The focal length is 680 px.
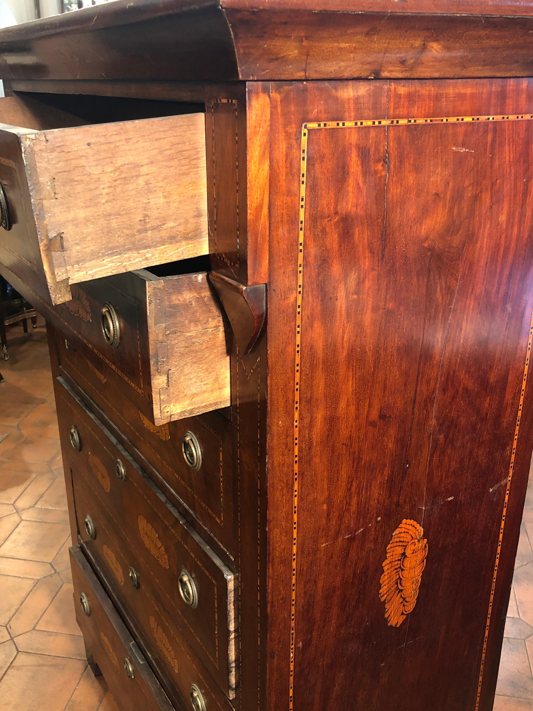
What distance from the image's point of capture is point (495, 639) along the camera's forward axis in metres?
1.38

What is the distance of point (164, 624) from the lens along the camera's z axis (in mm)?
1416

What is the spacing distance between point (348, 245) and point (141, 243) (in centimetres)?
27

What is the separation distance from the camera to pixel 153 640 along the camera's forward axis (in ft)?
5.01

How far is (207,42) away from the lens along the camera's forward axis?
27.7 inches

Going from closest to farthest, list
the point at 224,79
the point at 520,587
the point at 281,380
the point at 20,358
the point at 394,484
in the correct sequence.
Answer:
the point at 224,79, the point at 281,380, the point at 394,484, the point at 520,587, the point at 20,358

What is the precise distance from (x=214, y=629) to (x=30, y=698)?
126 centimetres

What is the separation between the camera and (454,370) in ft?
3.52

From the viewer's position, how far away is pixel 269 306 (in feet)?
2.72

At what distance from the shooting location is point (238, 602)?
1.07 m

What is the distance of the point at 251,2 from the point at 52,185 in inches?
10.2

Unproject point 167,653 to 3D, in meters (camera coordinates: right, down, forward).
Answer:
(-0.21, 0.64, 1.44)

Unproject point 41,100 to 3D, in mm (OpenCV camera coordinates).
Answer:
(-547, -618, 1645)

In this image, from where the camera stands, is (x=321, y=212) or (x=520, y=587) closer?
(x=321, y=212)

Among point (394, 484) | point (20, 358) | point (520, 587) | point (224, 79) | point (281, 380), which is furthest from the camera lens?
point (20, 358)

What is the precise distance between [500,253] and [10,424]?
326 centimetres

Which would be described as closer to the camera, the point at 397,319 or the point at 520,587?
the point at 397,319

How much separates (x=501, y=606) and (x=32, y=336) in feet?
14.2

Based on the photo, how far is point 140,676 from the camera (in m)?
1.57

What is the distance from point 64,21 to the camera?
3.04 feet

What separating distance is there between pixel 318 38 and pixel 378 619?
0.91 meters

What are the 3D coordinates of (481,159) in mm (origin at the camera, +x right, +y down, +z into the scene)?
(291, -267, 941)
